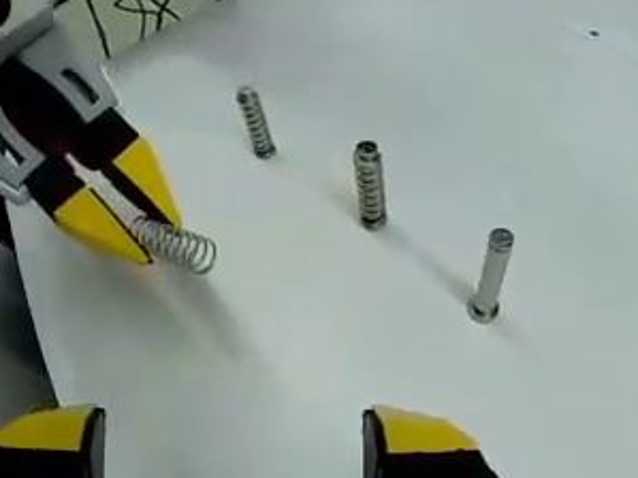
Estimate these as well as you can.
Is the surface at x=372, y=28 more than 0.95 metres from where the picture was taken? Nope
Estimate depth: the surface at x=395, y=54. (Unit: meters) The distance from the camera to the surface at x=395, y=54 is 0.411 metres.
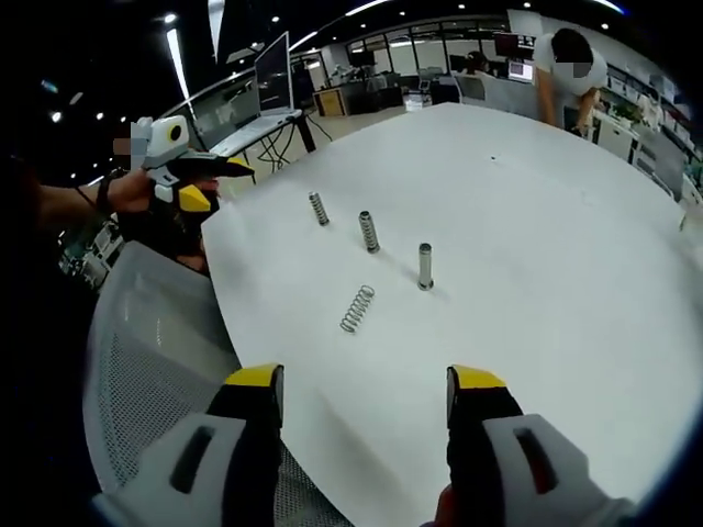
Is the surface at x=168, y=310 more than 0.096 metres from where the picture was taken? Yep
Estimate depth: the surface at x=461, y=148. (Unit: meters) The distance from the camera to the surface at x=461, y=148 is 0.468 metres.
